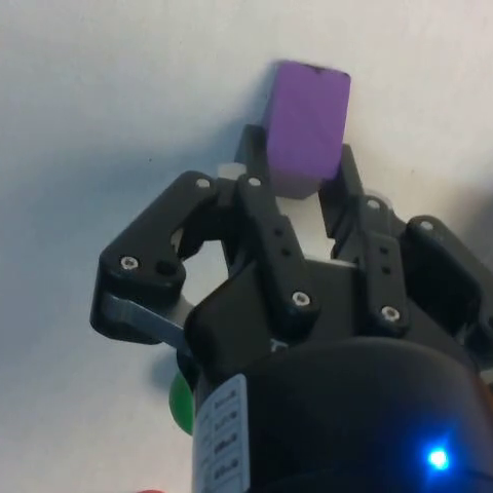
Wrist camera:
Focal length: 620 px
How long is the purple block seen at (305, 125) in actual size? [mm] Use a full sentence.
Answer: Measured end to end, the purple block seen at (305, 125) is approximately 55 mm.
